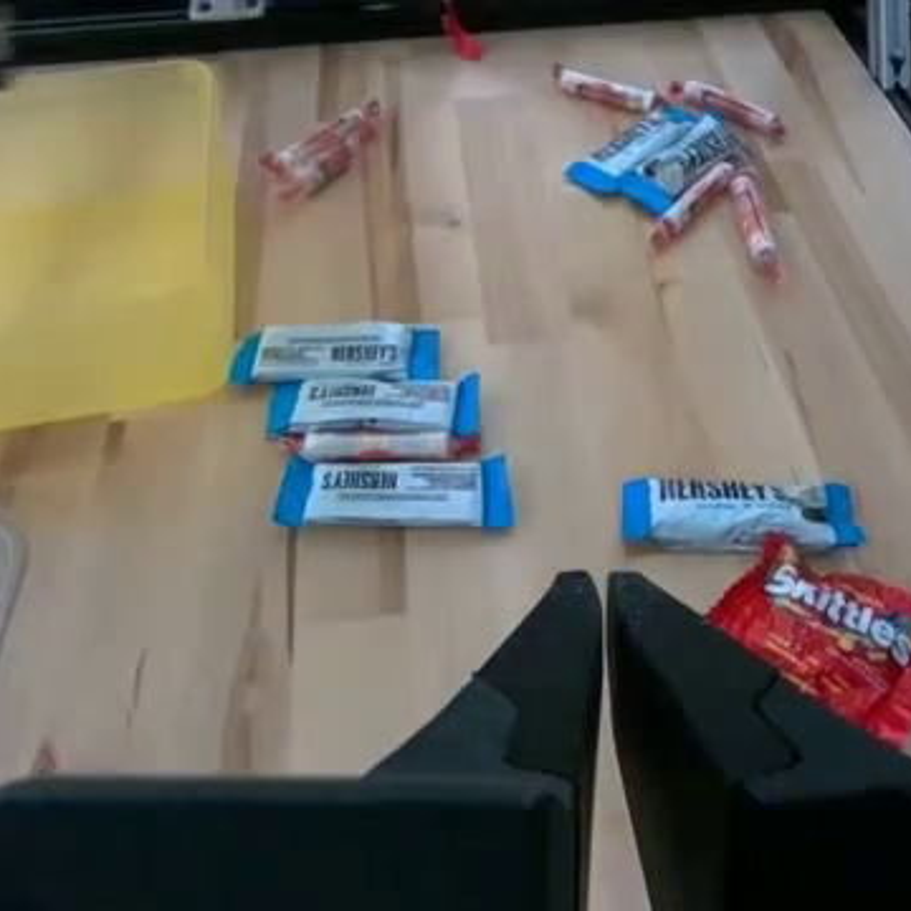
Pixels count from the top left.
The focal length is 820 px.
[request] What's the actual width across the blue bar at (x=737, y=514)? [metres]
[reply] 0.028 m
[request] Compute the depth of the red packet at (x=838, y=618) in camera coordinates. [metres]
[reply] 0.293 m
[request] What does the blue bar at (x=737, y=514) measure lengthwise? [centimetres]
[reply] 9.4 cm
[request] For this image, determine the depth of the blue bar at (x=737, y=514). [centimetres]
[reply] 32.0 cm
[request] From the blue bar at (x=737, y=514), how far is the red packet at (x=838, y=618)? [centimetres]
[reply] 5.3 cm
